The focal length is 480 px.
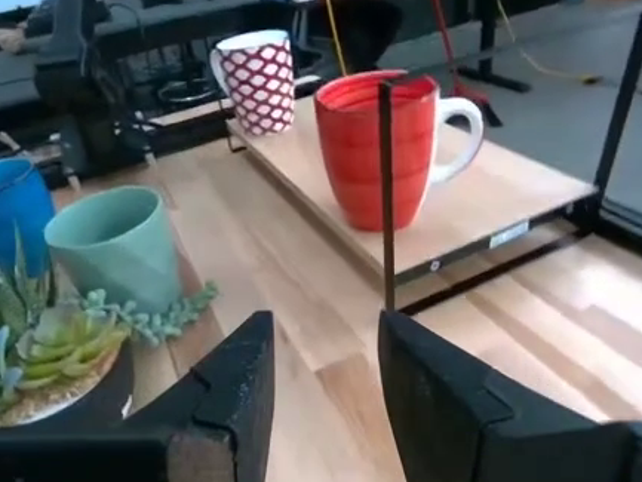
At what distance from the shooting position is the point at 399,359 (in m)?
0.089

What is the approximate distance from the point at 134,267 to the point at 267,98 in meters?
0.298

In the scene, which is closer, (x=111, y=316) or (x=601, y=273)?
(x=111, y=316)

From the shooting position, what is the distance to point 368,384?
0.320 metres

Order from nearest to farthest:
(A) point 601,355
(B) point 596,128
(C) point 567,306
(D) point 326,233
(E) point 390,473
(E) point 390,473 < (A) point 601,355 < (C) point 567,306 < (D) point 326,233 < (B) point 596,128

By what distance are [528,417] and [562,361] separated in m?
0.293

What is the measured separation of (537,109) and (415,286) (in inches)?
115.92

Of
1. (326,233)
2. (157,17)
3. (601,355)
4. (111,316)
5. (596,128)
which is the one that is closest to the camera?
(111,316)

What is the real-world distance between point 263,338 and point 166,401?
0.026m

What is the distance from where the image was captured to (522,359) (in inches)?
12.77

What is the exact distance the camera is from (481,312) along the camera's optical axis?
1.195 feet

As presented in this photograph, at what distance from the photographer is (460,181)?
0.439 m

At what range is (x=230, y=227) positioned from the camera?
504 millimetres

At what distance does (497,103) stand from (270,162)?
2.919m

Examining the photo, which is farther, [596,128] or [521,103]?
[521,103]

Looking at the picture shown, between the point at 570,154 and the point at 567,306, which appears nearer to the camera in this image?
the point at 567,306

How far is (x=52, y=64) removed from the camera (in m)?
0.564

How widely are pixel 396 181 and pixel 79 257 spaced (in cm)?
22.7

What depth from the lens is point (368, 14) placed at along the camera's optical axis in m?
2.932

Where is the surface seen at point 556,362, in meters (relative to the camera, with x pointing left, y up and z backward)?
(-0.151, -0.079, -0.320)

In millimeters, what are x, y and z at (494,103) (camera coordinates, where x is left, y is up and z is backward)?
(-1072, 860, -3097)

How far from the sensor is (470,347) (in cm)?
33.7

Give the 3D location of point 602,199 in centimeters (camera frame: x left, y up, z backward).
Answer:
(-24.1, 3.6, -43.2)
